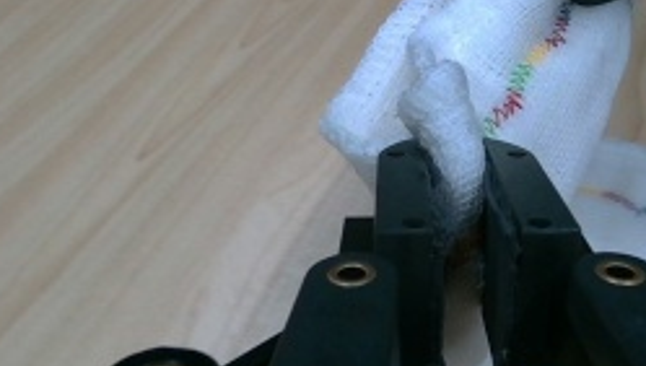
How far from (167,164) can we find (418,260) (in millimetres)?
191

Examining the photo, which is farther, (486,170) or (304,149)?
(304,149)

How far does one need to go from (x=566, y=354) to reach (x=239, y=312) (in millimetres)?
144

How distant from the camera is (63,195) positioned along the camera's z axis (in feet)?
0.822

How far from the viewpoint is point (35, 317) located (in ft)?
0.714

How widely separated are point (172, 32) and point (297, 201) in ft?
0.432

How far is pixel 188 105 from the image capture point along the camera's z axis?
271 millimetres

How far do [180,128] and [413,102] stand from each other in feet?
0.597

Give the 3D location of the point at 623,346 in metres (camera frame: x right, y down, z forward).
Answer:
(0.032, 0.018, 0.056)

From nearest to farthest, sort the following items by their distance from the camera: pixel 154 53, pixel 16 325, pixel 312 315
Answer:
1. pixel 312 315
2. pixel 16 325
3. pixel 154 53

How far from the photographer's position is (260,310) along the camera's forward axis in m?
0.202

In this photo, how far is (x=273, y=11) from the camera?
303mm

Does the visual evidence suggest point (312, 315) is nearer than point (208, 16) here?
Yes

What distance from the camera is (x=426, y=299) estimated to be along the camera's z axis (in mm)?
78

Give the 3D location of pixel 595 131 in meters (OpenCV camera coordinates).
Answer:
(0.064, -0.012, 0.126)

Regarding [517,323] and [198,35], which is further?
[198,35]

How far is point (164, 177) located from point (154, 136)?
2.5 centimetres

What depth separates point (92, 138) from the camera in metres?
0.268

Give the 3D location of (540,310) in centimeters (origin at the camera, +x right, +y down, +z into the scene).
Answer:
(3.1, 1.8, 7.7)

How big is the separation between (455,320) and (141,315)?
0.141m

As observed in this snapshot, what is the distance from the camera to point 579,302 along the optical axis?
67mm

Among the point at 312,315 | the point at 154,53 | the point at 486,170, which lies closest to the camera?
the point at 312,315

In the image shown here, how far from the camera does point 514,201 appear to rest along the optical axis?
3.19 inches
